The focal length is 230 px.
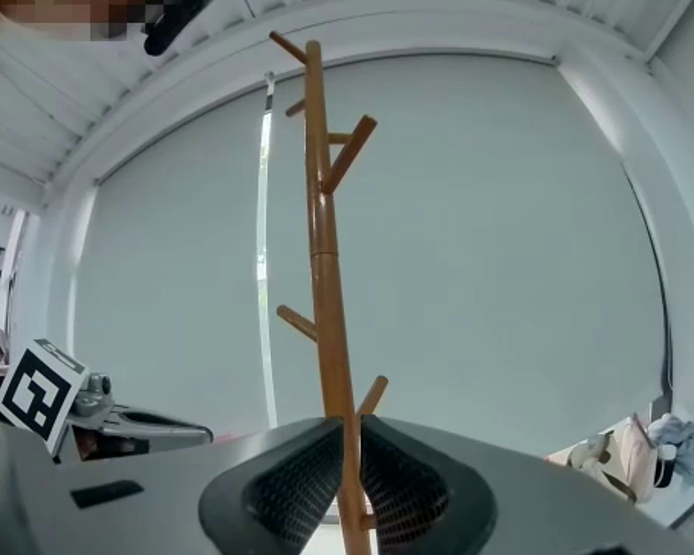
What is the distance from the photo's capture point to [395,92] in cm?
93.9

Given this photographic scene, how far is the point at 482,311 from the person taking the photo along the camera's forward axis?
0.656m

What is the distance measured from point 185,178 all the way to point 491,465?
1451 mm

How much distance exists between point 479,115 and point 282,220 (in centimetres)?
96.2

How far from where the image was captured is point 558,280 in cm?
63.1

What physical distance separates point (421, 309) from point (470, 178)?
526 millimetres

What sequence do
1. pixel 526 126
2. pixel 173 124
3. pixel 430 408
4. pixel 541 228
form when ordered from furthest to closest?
pixel 173 124 → pixel 526 126 → pixel 541 228 → pixel 430 408

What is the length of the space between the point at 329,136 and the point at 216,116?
1.319 metres

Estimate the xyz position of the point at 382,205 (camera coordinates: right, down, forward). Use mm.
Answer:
(124, -252, 794)

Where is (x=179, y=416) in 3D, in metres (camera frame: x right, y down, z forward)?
(-0.705, 0.561, 0.739)

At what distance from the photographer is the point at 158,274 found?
92.3cm

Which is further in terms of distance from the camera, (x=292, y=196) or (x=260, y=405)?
(x=292, y=196)

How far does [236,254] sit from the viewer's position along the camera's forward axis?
85.6 centimetres

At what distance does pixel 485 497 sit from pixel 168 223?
135.4cm

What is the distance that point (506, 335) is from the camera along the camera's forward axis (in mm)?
624

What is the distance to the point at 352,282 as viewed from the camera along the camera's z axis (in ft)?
2.447

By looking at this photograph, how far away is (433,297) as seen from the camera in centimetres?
69.2

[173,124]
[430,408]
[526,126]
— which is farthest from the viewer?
[173,124]

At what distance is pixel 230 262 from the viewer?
33.59 inches

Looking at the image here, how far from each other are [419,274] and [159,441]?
71.4cm

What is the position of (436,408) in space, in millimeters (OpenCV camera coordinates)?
(273, 396, 608)

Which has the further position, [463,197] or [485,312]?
[463,197]

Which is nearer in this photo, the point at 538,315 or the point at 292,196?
the point at 538,315
